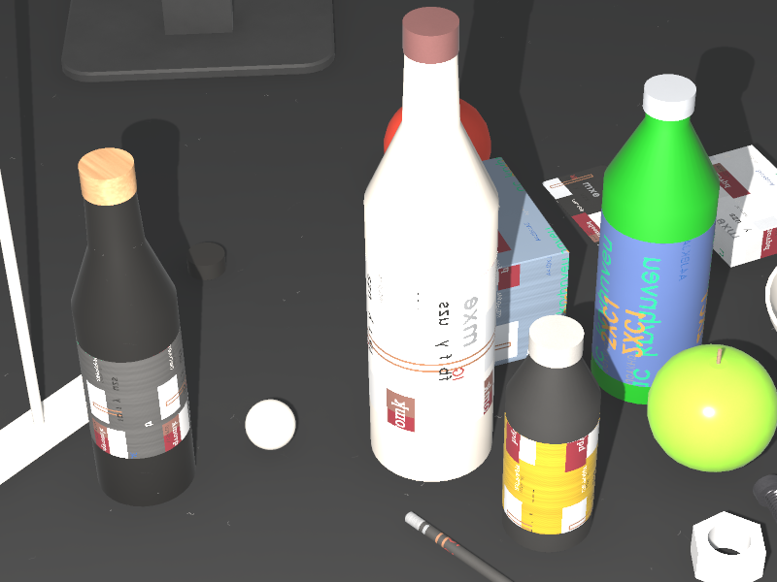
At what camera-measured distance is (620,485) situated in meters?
1.149

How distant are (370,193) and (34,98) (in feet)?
1.713

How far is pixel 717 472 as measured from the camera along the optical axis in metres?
1.156

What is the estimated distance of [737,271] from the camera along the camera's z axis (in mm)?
1310

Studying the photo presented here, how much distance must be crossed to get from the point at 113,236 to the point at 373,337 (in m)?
0.171

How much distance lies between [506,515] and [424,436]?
68mm

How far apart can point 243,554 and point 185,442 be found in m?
0.077

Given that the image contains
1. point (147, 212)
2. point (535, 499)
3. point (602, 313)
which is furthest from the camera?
point (147, 212)

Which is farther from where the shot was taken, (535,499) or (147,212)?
(147,212)

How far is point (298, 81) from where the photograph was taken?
1507 millimetres

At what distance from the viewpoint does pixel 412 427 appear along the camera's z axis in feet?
3.701

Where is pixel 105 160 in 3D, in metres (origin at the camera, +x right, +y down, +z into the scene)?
(-0.153, -0.070, 1.022)

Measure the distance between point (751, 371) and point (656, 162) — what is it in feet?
0.452

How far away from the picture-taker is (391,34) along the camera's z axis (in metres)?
1.561

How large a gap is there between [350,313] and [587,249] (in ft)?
0.587

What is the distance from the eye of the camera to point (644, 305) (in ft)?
3.789

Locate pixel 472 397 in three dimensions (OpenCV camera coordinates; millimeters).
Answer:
(50, 63, 1122)

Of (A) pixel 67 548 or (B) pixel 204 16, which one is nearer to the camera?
(A) pixel 67 548

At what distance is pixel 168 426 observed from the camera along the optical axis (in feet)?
3.643

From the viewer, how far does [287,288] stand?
1303 millimetres

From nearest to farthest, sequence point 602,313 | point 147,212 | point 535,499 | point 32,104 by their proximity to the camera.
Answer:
point 535,499
point 602,313
point 147,212
point 32,104

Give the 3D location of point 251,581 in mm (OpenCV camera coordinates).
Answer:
(-79, 168, 1093)
